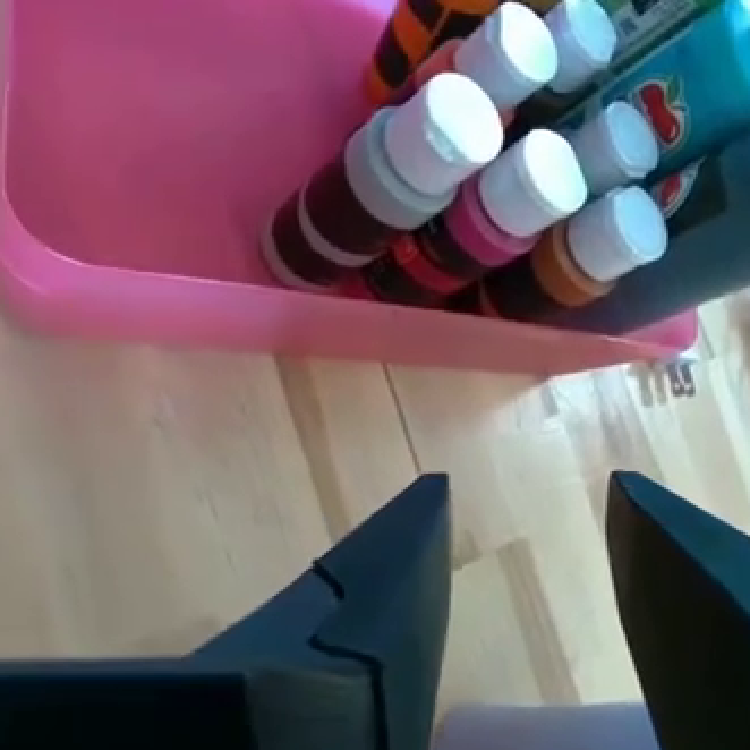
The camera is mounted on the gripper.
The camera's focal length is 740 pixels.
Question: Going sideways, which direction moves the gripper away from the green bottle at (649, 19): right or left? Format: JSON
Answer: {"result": "left"}

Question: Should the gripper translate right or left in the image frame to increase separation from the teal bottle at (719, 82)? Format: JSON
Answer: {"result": "left"}

